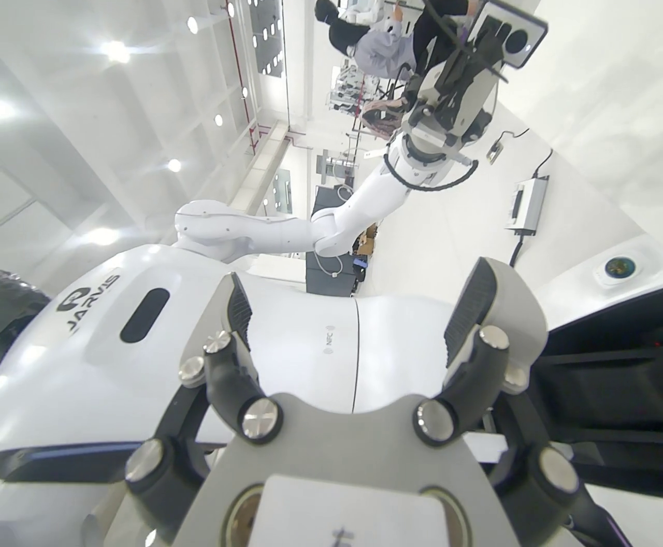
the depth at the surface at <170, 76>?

14.3 feet

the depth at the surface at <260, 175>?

21.1 feet

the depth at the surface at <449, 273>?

6.1 feet

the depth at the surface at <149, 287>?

1.0 feet

